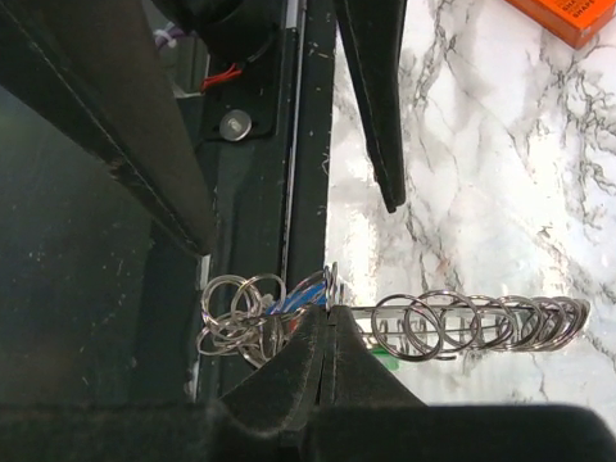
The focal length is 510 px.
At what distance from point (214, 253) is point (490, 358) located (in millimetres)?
235

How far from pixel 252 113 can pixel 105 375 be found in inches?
10.07

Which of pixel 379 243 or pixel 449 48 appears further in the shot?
pixel 449 48

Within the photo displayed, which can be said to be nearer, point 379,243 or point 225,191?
point 379,243

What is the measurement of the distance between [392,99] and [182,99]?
1.395 ft

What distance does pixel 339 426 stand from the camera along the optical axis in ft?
0.109

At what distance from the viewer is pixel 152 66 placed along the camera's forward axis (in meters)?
0.121

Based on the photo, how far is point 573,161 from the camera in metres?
0.351

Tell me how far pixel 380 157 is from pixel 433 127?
0.308 metres

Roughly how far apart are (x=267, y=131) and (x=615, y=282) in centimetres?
29.6

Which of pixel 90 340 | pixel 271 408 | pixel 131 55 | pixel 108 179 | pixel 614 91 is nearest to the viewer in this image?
pixel 271 408

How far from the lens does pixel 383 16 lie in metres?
0.087

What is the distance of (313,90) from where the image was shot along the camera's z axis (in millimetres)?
454

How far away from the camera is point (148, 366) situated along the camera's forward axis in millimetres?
420

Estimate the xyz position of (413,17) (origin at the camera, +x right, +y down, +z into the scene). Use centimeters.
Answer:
(9.1, -18.4, 43.2)

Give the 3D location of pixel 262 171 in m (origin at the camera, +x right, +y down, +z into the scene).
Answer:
(-0.038, -0.051, 0.438)

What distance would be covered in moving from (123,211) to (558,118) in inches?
14.86

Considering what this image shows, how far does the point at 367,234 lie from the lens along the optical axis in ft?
1.279

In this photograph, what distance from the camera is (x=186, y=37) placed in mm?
516

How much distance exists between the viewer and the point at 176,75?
0.505 meters

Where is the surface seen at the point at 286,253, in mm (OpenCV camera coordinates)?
(-17, 18, 411)

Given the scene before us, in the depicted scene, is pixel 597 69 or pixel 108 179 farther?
pixel 108 179

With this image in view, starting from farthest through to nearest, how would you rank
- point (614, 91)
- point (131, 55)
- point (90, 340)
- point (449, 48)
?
point (90, 340)
point (449, 48)
point (614, 91)
point (131, 55)
